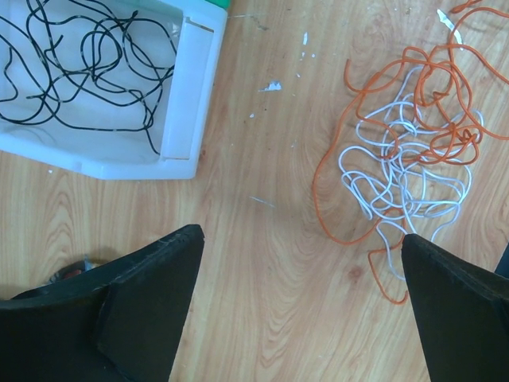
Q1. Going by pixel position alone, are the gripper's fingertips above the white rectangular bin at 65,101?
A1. no

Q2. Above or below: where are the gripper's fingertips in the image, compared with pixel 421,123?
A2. below

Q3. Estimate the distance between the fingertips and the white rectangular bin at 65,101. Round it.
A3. 22 centimetres

